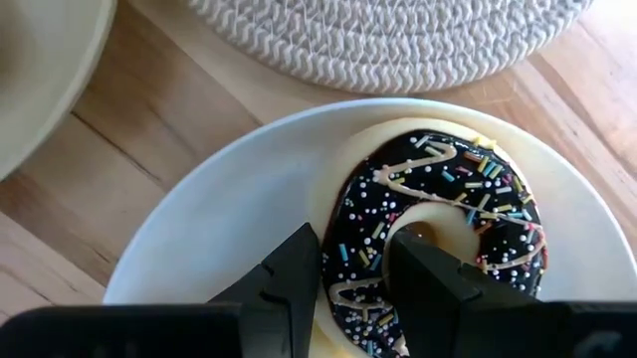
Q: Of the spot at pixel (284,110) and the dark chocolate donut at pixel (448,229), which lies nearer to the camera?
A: the dark chocolate donut at pixel (448,229)
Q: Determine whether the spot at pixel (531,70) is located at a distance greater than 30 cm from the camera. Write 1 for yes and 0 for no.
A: 0
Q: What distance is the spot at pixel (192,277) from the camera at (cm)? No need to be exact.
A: ~11 cm
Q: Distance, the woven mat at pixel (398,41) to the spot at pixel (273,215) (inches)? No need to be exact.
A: ~3 in
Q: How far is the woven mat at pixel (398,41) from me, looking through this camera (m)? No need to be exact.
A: ~0.11 m
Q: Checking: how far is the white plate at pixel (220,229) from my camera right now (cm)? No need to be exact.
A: ~11 cm
